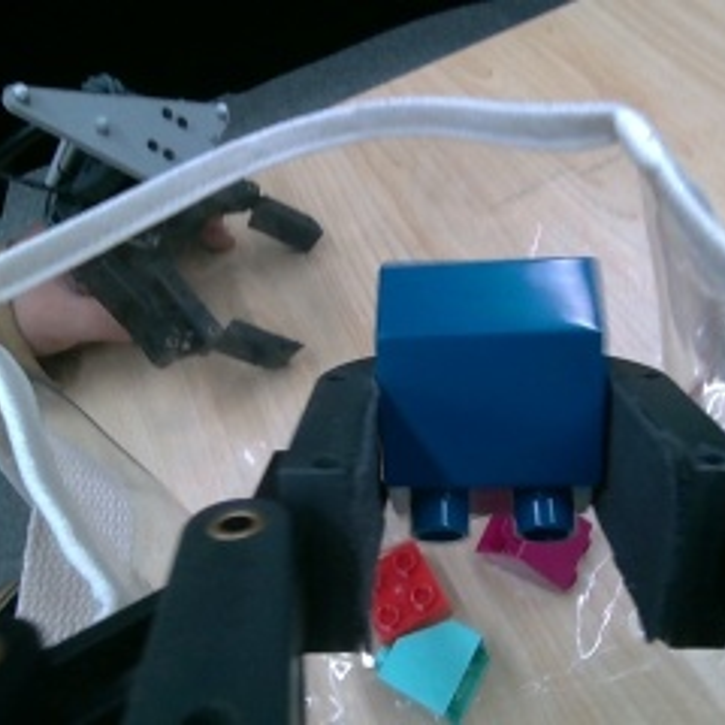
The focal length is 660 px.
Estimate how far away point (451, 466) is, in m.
0.09
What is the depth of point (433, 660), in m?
0.24
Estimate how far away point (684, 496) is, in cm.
7.2
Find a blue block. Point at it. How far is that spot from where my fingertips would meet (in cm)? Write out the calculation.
Where the fingertips would meet: at (483, 401), depth ≈ 11.2 cm
Blue block: at (490, 339), depth ≈ 9.1 cm
Forward = object depth - fingertip depth = 9.1 - 11.2 = -2.1 cm
Right of the fingertips ≈ -0.1 cm
Down from the fingertips ≈ -1.0 cm
Distance = √(forward² + right² + down²) = √((-2.1)² + (-0.1)² + (-1.0)²) = 2.3 cm
